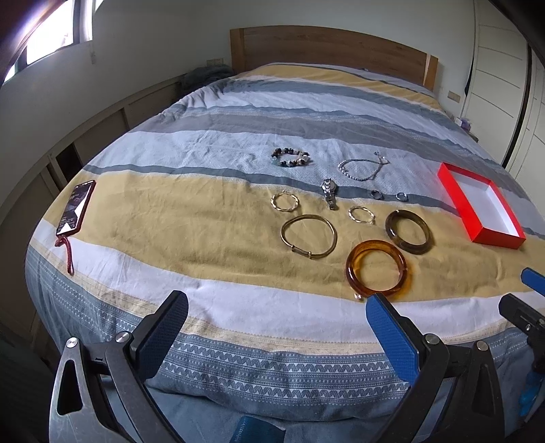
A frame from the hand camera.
Q1. Find the real distance, not the image one, between point 323,399 and point 346,321.
A1. 8.0 centimetres.

Q2. Find the real distance, not the image one, between point 212,94 and point 184,88.
A2. 96.7 centimetres.

Q3. Find the real distance, not the image one, between point 217,370 and point 335,171.
A3. 34.0 centimetres.

Q4. Give me the depth of point 217,370.
A4. 14.3 centimetres.

Q5. How far away from the viewer does point 335,171 sit?
A5. 35.1 centimetres.

